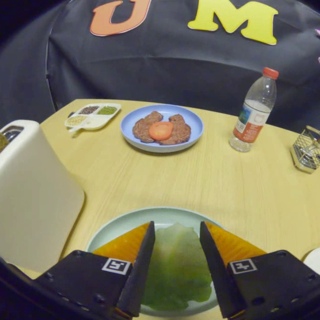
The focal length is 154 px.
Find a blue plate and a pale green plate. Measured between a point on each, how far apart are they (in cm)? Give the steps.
Blue plate: pixel (192, 119), depth ~ 41.5 cm
Pale green plate: pixel (119, 224), depth ~ 17.8 cm
Gap in the image plane ~ 25.3 cm
Depth gap = 41.5 - 17.8 = 23.7 cm
Distance = sqrt(gap in the image plane**2 + depth gap**2) = sqrt(25.3**2 + 23.7**2) = 34.7 cm
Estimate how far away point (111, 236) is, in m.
0.168
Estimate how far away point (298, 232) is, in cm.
19.1
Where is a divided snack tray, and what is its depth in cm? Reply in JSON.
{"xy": [92, 115], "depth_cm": 39.3}
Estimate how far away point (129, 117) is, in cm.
38.5
